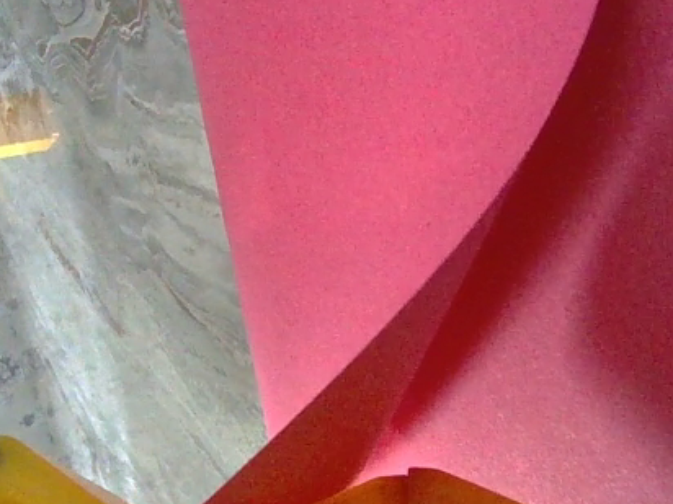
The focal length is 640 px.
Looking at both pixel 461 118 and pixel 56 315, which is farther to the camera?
pixel 56 315

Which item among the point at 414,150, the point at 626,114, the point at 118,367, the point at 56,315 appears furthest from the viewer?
the point at 56,315

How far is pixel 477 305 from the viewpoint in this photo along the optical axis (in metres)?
0.083

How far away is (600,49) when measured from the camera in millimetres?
59

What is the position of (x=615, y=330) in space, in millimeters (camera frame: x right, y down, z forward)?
(30, 9, 66)

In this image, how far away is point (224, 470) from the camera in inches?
7.98

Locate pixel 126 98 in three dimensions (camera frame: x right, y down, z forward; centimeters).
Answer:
(-5.5, -4.1, 17.6)

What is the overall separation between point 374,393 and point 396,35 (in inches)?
1.94

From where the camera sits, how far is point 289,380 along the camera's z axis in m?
0.141

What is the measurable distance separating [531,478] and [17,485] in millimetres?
78

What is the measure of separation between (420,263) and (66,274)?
0.901 ft

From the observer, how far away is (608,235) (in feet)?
0.210

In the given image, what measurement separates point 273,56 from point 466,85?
44 millimetres

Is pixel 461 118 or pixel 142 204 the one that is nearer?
pixel 461 118

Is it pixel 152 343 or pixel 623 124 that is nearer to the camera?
pixel 623 124

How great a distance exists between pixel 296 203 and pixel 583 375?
0.062m

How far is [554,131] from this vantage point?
2.60 inches

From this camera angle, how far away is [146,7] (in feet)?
0.485

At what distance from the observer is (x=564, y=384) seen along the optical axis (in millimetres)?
75

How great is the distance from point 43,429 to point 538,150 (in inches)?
27.76

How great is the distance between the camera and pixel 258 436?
6.63 inches

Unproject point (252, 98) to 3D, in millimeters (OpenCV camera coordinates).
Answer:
(-15, -28, 118)

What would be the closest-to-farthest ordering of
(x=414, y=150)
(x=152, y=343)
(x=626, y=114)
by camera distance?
(x=626, y=114)
(x=414, y=150)
(x=152, y=343)
